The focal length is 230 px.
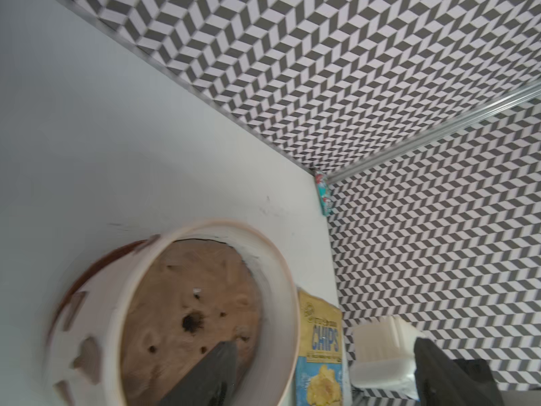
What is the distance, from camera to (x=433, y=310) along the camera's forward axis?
0.609m

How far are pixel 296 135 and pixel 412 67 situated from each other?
0.341 m

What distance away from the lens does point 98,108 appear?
1.259 ft

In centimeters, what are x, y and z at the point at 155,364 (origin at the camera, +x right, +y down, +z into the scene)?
(-10.8, 14.5, 22.9)

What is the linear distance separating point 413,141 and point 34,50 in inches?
34.09

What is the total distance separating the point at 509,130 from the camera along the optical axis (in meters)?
0.564

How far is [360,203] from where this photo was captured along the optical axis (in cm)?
81.9

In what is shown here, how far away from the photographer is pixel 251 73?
1.702 ft

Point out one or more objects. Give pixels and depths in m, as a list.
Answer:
- yellow bag (320, 337): 0.567 m

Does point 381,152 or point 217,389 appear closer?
point 217,389

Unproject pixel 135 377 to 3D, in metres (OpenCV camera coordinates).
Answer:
(-0.119, 0.146, 0.218)

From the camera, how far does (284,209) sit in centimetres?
70.4

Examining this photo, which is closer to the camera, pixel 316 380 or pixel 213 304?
pixel 213 304

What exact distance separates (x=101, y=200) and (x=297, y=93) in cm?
44.8

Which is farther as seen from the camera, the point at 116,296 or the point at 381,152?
the point at 381,152

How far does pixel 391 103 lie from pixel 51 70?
672mm

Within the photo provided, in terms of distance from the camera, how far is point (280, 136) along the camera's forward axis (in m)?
0.711

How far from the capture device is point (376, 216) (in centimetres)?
77.2
